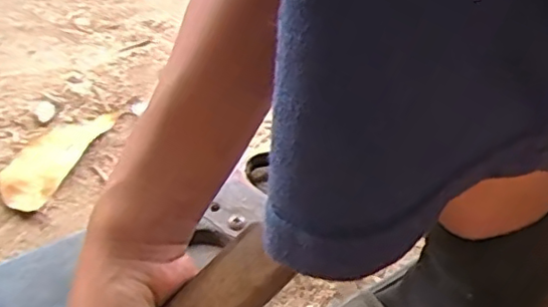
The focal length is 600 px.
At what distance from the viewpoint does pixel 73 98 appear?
19.62 inches

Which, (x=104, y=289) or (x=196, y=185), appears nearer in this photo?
(x=104, y=289)

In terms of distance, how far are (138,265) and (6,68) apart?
317mm

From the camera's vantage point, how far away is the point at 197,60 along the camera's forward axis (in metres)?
0.30

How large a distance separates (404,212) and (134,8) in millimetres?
455

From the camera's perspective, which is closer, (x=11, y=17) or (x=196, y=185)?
(x=196, y=185)

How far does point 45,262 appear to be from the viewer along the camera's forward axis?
0.40 meters

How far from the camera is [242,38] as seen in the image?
12.19 inches

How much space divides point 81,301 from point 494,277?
0.20m

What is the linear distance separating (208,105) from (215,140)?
0.02m

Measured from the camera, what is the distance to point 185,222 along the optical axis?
30.7cm

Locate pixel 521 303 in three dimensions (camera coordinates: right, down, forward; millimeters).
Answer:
(119, 73, 294)

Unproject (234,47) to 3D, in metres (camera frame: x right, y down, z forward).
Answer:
(-0.020, -0.054, 0.309)

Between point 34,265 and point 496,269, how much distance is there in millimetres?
288

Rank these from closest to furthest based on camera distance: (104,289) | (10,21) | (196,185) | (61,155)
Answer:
(104,289) < (196,185) < (61,155) < (10,21)

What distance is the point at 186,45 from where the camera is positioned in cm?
30.4

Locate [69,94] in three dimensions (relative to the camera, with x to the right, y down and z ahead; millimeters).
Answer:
(-170, -49, 500)

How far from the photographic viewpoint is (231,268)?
301 mm

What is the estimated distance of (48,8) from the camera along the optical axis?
578mm

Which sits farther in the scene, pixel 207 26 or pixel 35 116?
pixel 35 116

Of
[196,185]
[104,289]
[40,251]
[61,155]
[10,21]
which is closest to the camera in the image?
[104,289]

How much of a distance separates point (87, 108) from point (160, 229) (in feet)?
0.76

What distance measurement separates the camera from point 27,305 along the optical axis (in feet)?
1.25
